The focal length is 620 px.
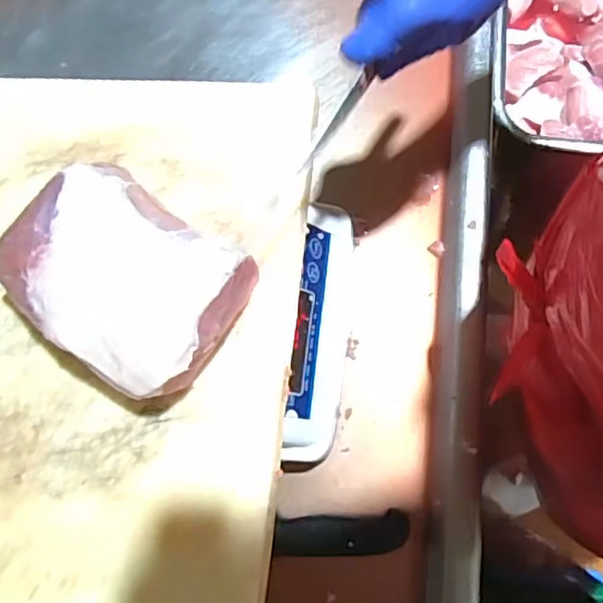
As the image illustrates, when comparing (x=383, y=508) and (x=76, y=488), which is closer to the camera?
(x=76, y=488)

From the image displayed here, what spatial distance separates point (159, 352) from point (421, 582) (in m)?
0.316

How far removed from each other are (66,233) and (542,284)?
304mm

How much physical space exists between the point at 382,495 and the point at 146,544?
218 millimetres

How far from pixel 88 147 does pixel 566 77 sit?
99.3cm

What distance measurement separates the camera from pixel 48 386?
1.528 feet

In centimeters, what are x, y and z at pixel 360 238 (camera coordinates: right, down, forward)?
(6.5, -6.7, 63.1)

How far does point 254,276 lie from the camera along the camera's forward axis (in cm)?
42.9

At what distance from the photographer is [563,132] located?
3.473 feet

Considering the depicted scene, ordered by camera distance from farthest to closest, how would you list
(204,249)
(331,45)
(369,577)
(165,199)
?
(331,45) > (369,577) > (165,199) > (204,249)

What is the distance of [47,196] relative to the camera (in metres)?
0.418

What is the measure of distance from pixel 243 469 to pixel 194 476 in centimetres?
3.1

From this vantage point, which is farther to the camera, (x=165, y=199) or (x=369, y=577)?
(x=369, y=577)

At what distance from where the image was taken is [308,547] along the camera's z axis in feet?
1.846

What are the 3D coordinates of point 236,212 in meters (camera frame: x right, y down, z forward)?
(-0.044, -0.067, 0.462)

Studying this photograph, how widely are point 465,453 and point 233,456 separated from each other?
22.0cm

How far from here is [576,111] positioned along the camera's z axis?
1.098 metres

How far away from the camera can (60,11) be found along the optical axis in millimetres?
786

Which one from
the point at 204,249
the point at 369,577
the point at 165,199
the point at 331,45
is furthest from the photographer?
the point at 331,45

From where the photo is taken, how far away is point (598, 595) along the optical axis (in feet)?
3.270

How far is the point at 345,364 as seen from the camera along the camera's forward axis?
1.974 feet

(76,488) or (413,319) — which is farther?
(413,319)

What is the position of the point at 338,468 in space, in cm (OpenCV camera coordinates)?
(3.9, 14.7, 58.3)
